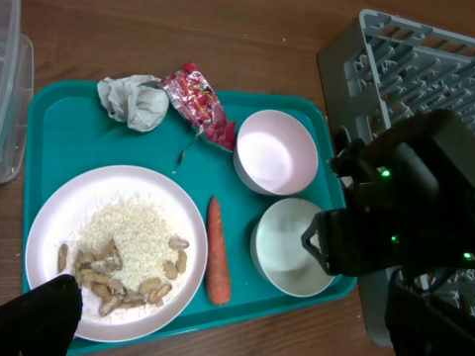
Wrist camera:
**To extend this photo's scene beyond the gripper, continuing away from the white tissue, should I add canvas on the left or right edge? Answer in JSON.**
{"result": "right"}

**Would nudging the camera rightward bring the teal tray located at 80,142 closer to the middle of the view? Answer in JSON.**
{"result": "no"}

